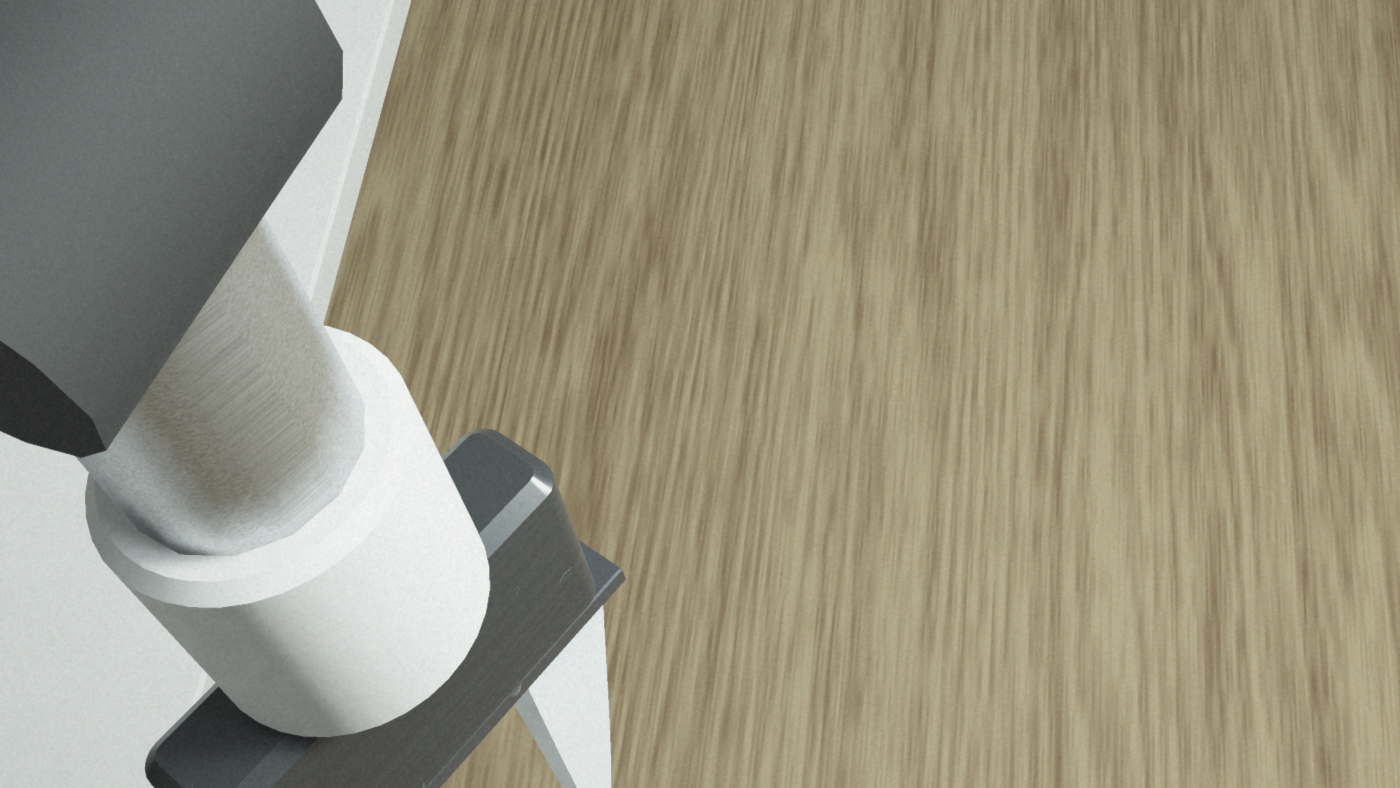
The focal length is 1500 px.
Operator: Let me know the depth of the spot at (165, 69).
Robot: 17.5cm
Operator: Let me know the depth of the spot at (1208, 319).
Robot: 136.5cm
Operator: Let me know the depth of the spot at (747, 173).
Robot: 141.8cm
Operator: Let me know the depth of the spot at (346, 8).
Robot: 73.6cm
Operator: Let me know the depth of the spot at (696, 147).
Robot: 142.9cm
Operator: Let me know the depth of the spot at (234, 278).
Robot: 20.2cm
